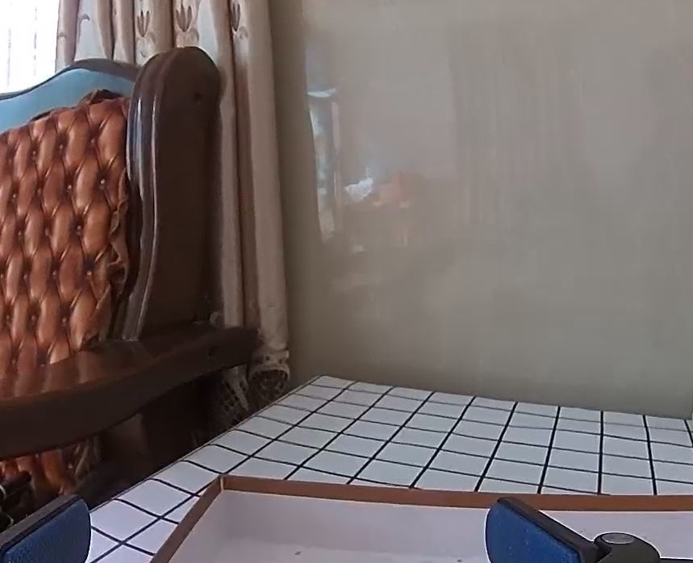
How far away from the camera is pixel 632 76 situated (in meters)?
0.572

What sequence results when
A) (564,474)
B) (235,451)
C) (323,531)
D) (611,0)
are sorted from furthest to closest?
(611,0)
(235,451)
(564,474)
(323,531)

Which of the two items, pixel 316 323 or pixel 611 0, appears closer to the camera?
pixel 611 0

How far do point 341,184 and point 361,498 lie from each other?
45.8 centimetres

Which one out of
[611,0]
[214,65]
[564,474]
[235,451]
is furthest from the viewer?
[214,65]

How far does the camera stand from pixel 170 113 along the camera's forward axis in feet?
2.062

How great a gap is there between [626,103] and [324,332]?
17.81 inches

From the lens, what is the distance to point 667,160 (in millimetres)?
568

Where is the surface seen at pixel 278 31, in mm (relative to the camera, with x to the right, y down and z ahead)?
(-81, -327, 733)

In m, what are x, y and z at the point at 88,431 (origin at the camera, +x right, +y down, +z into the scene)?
(-0.212, 0.120, 0.454)

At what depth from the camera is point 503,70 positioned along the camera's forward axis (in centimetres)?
63.0

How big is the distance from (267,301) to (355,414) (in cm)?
20.8

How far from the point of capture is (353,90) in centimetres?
70.3

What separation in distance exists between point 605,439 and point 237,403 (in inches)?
17.40

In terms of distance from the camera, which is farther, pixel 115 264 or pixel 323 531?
pixel 115 264

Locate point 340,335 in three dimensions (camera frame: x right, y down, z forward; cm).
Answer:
(-0.7, 6.7, 74.4)

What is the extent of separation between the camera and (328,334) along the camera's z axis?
751 mm

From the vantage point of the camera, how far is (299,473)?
1.506 feet

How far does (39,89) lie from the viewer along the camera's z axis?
76.0cm

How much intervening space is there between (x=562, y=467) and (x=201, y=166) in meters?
0.503

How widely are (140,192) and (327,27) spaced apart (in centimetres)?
30.9

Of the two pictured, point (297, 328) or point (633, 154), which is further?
point (297, 328)

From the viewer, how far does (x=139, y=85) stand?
0.625 m
